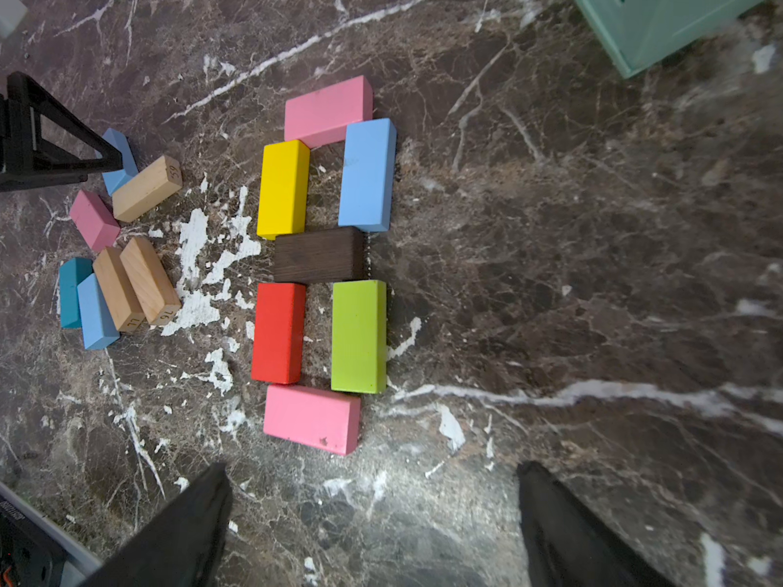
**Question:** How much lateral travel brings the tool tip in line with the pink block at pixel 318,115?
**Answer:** My estimate is 37 millimetres to the left.

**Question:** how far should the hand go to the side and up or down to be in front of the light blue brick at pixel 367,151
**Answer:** 5 millimetres to the left and 71 millimetres up, roughly.

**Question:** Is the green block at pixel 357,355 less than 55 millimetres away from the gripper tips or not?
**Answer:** Nope

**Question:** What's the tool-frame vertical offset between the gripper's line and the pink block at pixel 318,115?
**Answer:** Roughly 90 millimetres up.

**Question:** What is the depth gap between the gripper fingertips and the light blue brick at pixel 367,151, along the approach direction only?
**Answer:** I'd say 150 millimetres.

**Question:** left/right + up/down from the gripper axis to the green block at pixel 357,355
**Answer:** In the gripper frame, pointing the fingers straight at the green block at pixel 357,355 calls for a shift of 10 millimetres to the left and 26 millimetres down.

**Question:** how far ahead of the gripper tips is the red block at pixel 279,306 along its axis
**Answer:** 126 millimetres more.

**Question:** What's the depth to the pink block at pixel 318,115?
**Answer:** It's roughly 216 millimetres from the lens.

